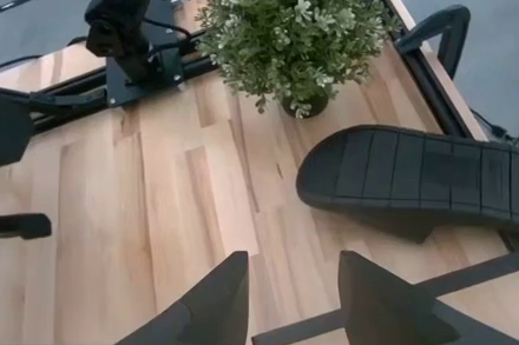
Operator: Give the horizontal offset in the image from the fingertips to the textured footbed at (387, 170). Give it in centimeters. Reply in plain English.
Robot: I'd say 12.1 centimetres right.
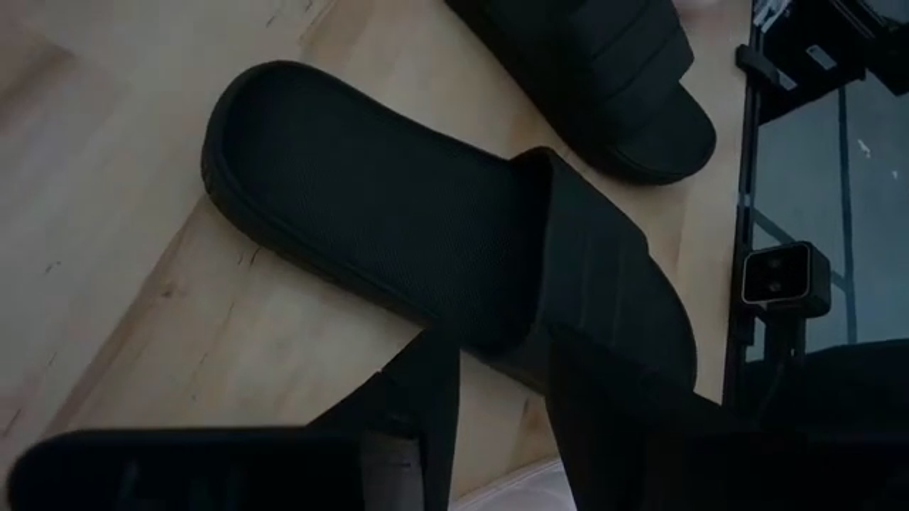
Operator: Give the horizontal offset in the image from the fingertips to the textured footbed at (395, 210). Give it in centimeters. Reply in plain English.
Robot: I'd say 3.9 centimetres left.
